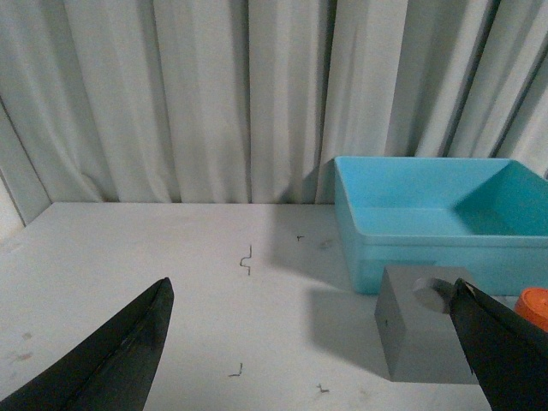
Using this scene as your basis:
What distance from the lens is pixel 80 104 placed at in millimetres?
556

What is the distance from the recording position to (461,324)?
3.75 inches

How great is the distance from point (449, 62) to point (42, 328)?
2.187 feet

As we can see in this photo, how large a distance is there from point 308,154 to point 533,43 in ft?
1.17

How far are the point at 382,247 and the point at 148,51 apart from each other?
1.414 feet

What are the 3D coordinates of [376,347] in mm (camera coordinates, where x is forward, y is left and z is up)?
(387, -117, -155)

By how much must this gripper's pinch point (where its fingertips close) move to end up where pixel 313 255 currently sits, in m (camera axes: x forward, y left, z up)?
(0.425, -0.053, -0.048)

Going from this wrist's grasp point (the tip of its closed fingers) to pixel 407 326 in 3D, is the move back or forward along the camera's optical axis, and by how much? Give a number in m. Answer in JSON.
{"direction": "forward", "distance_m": 0.208}

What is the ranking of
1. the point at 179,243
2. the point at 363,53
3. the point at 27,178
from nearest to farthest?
the point at 363,53
the point at 179,243
the point at 27,178

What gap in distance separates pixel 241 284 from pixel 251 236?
0.365 feet

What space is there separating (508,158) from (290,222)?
0.39 meters

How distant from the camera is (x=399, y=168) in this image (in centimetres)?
59.8

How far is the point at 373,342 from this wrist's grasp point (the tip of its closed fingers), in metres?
0.34

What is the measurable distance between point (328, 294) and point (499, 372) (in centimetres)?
38.5

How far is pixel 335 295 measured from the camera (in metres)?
0.46

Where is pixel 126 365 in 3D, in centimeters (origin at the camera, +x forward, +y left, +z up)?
(7.5, 3.2, -3.4)

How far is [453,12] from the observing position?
47.9 cm

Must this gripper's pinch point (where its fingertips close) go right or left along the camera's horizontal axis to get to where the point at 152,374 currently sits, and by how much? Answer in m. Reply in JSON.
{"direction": "left", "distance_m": 0.040}

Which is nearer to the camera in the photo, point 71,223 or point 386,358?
point 386,358

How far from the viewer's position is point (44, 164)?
61.4cm

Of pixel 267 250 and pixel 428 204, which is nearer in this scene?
pixel 267 250

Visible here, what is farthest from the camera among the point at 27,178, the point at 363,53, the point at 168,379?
the point at 27,178

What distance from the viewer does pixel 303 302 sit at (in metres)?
0.45

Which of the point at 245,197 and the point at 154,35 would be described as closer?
the point at 154,35

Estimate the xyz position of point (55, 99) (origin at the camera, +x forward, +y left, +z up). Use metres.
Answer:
(0.544, 0.351, 0.178)

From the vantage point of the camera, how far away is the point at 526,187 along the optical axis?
55.3 cm

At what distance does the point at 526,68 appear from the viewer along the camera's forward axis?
0.51 meters
